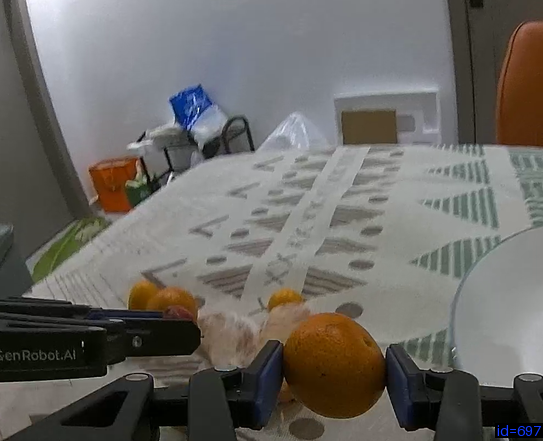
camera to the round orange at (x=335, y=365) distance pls 0.4 feet
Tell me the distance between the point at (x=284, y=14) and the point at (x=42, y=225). 6.8 feet
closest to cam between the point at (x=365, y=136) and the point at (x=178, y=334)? The point at (x=178, y=334)
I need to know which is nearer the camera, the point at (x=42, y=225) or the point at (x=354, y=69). The point at (x=354, y=69)
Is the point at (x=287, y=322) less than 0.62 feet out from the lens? Nope
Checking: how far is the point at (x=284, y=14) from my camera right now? 5.4 feet
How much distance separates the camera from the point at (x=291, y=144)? 5.6 feet
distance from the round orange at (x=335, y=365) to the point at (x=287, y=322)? 0.4 feet
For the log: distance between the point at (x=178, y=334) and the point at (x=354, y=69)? 5.4 feet
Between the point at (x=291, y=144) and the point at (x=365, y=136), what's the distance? 1.1 feet
